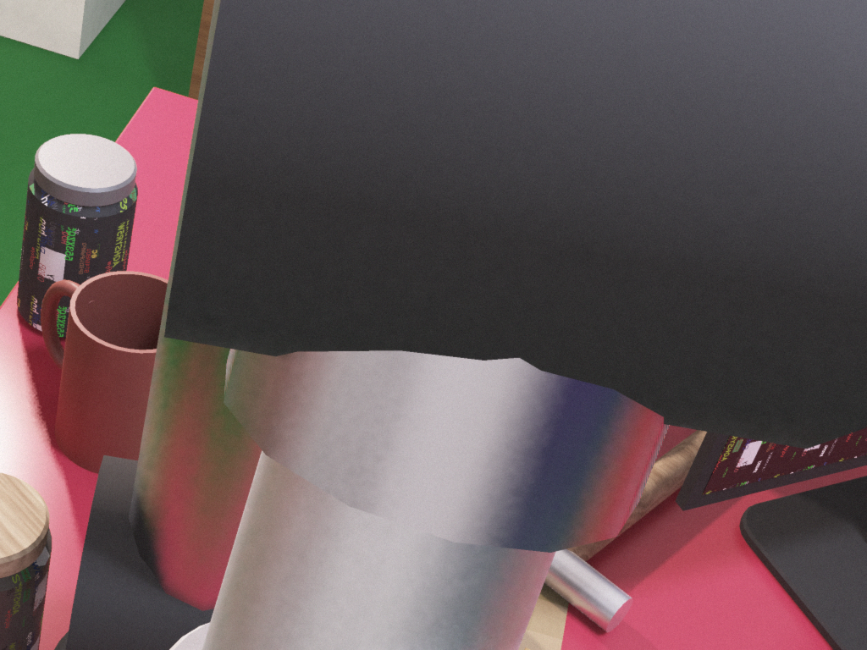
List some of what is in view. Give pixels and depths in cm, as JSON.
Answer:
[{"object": "mug", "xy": [102, 368], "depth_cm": 97.8}]

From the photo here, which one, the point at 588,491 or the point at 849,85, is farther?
the point at 588,491

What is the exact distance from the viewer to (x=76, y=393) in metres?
1.001

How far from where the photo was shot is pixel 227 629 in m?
0.316

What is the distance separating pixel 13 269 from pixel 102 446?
1.366m

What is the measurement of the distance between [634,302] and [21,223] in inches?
88.41

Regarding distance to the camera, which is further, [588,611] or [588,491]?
[588,611]

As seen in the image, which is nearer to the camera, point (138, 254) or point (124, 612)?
point (124, 612)

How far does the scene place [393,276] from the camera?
0.250 meters

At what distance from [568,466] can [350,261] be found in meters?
0.057

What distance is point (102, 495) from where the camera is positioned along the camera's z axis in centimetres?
77.7

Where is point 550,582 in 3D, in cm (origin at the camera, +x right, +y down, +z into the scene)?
(7.5, 16.4, 103.3)

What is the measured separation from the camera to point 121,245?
1.088 meters

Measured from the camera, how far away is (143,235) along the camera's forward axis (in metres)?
1.233

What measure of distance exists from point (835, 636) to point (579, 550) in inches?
7.00

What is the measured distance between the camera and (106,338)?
1.053 meters

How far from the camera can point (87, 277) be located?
1.085 meters

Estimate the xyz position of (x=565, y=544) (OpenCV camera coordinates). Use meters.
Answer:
(0.023, 0.039, 0.286)
